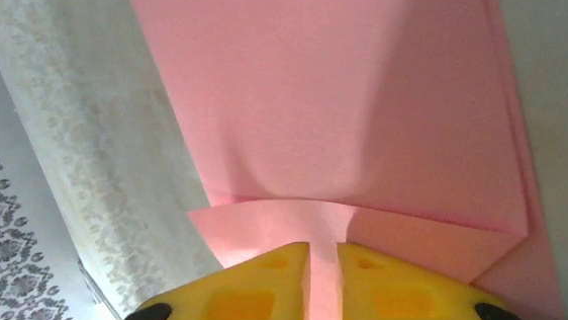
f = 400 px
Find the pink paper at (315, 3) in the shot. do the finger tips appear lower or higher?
lower
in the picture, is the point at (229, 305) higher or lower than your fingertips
lower
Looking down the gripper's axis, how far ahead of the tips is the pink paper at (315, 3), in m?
0.006 m
